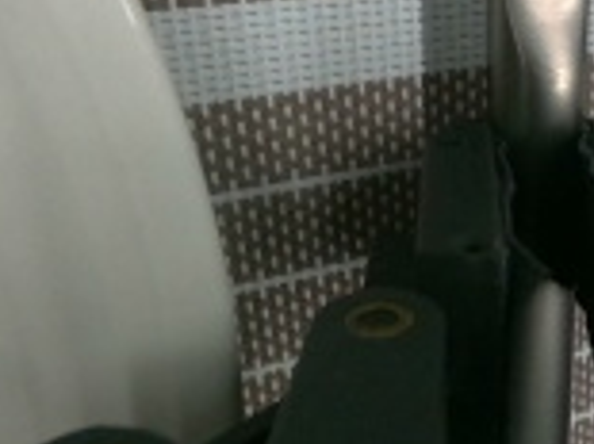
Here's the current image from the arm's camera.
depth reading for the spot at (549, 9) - 79 millimeters
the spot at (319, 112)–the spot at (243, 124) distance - 9 millimeters
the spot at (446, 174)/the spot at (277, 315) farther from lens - The spot at (277, 315)
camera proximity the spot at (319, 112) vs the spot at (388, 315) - The spot at (388, 315)
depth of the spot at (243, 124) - 101 millimeters
